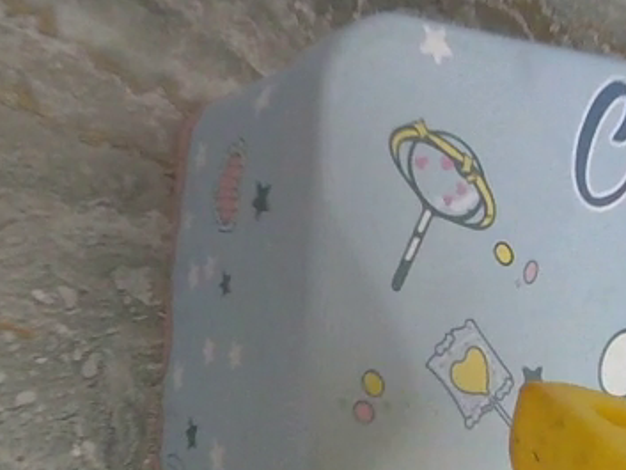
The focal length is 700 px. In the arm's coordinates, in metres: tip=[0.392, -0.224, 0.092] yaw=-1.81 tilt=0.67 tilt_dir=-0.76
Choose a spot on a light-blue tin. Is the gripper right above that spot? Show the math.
Light-blue tin: at (433, 305)
Spot straight below the gripper: (103, 352)
Offset right in the image ~ 0.031 m
Offset up in the image ~ 0.015 m
Image right, in the arm's axes = (cos(yaw), sin(yaw)) = (cos(-1.81), sin(-1.81)) = (-0.237, -0.972)
Image up, in the arm's axes = (-sin(yaw), cos(yaw)) = (0.972, -0.237)
Move = offset right * image right + offset up * image up = 0.031 * (-0.237, -0.972) + 0.015 * (0.972, -0.237) = (0.007, -0.034) m
New position = tip + move = (0.392, -0.224) + (0.007, -0.034) = (0.399, -0.258) m
Length of the move = sqrt(0.007**2 + (-0.034)**2) = 0.035 m
Lined up (within 0.02 m)? 0.035 >= 0.02, so no
